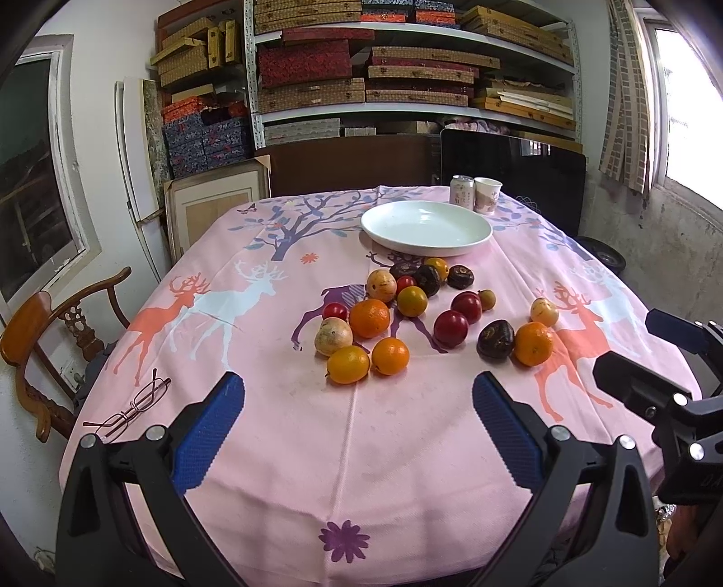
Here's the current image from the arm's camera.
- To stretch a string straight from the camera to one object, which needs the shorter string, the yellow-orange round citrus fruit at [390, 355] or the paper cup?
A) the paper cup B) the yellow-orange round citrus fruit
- B)
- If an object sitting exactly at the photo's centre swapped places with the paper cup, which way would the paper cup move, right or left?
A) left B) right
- A)
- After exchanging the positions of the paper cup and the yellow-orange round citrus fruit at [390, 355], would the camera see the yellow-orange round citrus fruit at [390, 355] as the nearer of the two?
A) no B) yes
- A)
